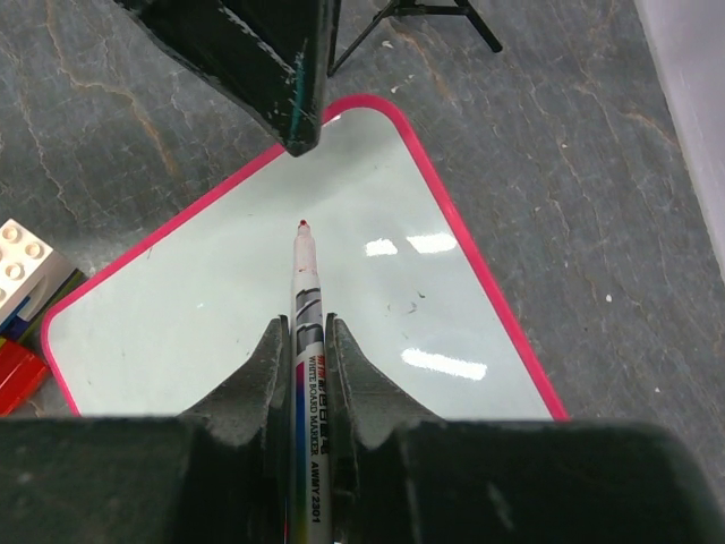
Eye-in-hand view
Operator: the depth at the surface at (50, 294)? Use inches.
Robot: approximately 12.3 in
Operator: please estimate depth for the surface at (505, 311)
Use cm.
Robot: approximately 21.6 cm
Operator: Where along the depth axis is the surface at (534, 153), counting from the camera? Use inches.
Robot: approximately 19.8 in
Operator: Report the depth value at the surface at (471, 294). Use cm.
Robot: approximately 21.9 cm
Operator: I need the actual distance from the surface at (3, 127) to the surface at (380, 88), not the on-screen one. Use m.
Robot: approximately 0.316 m
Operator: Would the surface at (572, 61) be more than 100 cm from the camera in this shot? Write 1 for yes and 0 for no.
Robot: 0
